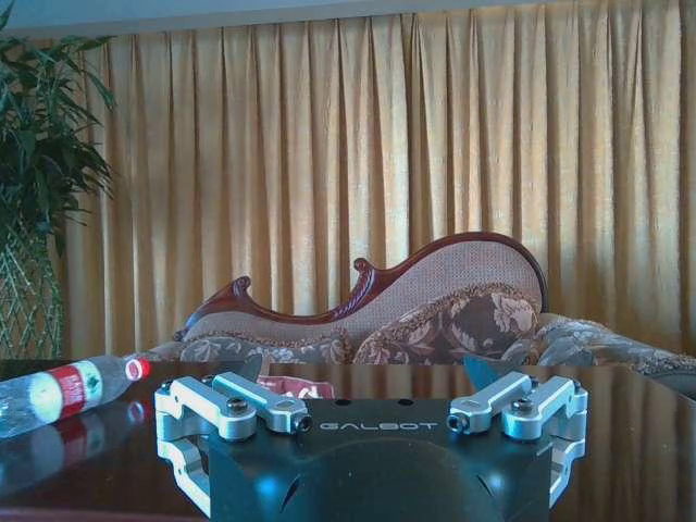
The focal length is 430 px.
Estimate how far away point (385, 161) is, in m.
2.44
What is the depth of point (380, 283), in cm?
195.5
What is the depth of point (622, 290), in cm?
234.0
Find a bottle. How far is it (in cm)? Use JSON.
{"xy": [37, 399], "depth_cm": 49.4}
